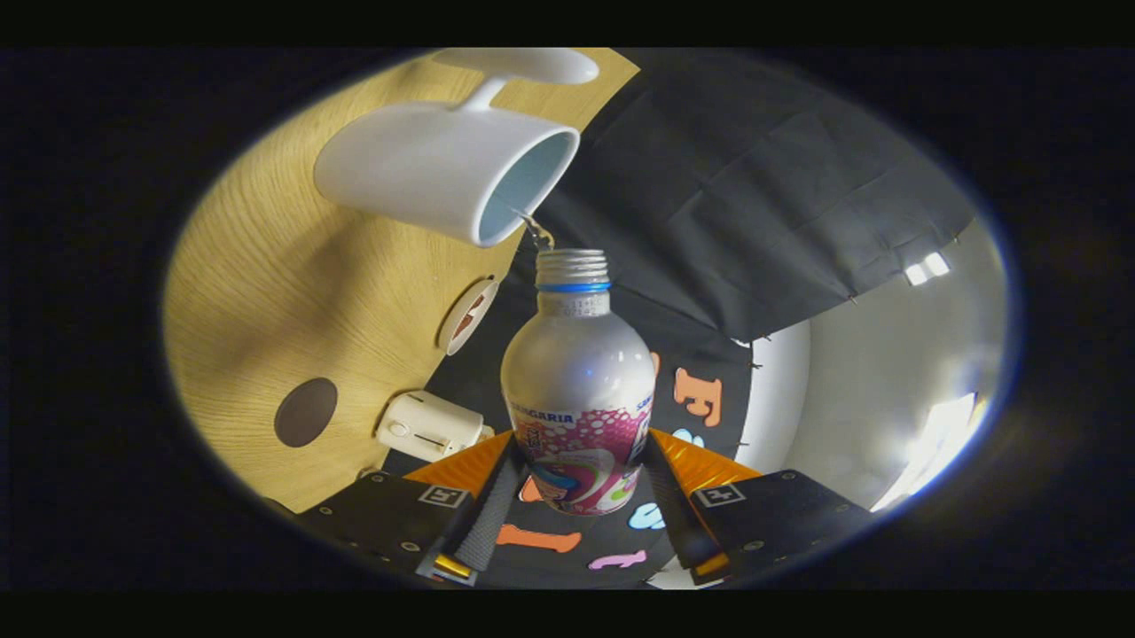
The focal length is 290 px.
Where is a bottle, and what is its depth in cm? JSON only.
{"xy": [577, 369], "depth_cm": 9.6}
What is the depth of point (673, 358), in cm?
105.0
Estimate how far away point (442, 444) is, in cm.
43.6
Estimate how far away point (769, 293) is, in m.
0.859
